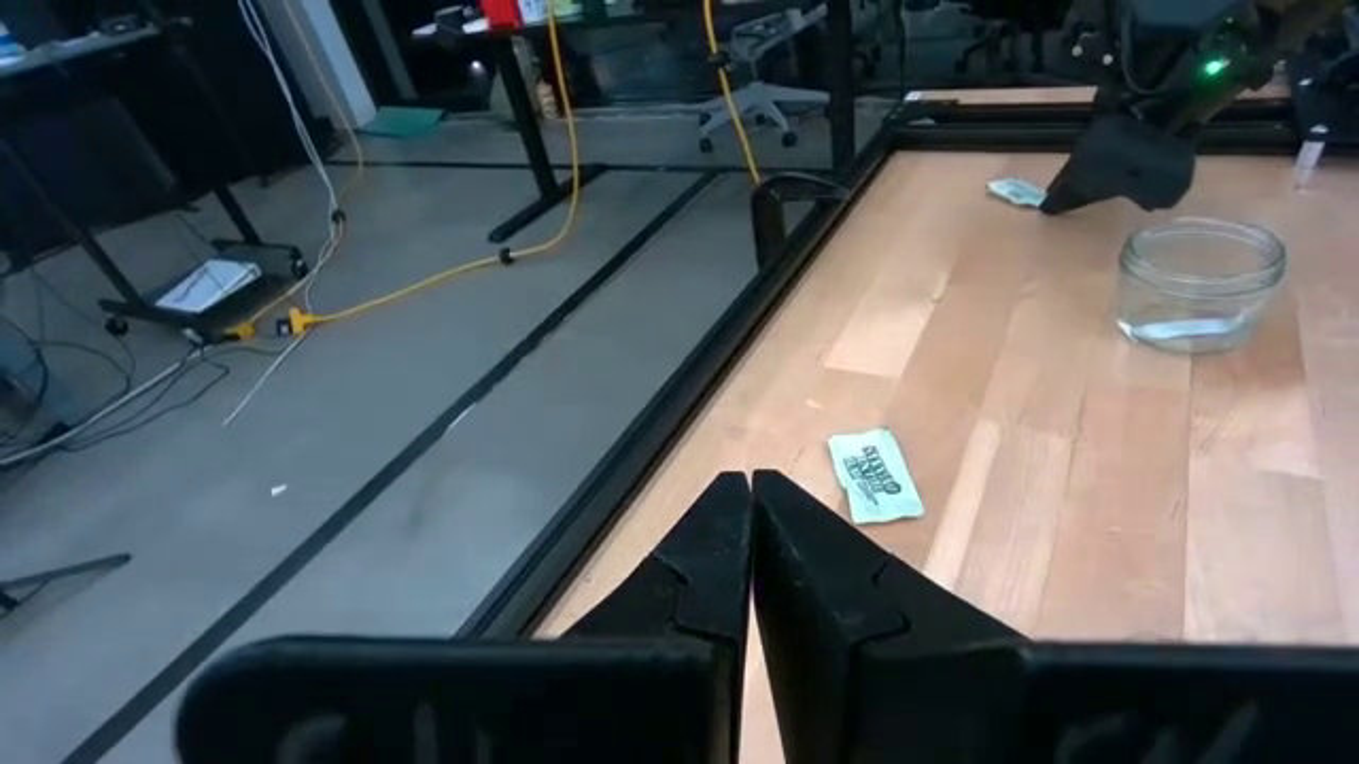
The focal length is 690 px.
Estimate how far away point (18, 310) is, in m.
3.046
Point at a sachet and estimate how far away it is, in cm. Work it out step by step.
Position in the image: (871, 472)
Opposite edges: (841, 488), (906, 465)
Size in the image = √((906 - 841)² + (488 - 465)²) = 69 px
True size ≈ 3.4 cm
Distance = focal length × true size / size in the image = 690 × 3.4 / 69 = 34.0 cm
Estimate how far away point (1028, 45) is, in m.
3.229
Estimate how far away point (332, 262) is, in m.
3.110
